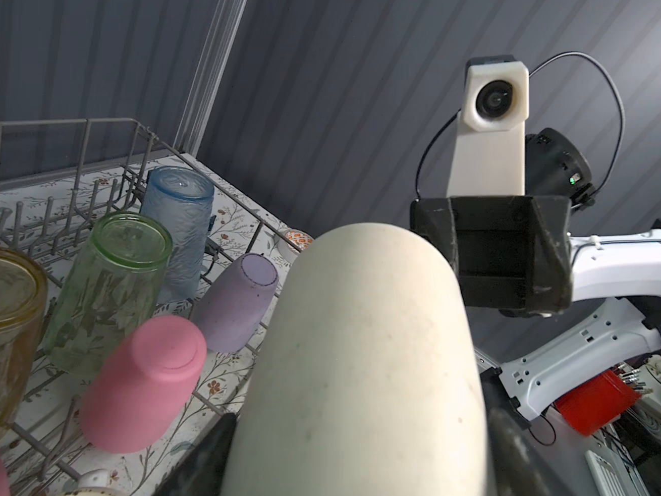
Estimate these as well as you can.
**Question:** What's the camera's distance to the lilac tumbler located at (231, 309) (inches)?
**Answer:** 15.2 in.

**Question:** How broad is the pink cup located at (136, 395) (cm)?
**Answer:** 6.9 cm.

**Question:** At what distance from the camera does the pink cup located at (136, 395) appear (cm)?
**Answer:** 26.3 cm.

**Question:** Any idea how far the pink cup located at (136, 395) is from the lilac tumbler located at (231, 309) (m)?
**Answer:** 0.133 m.

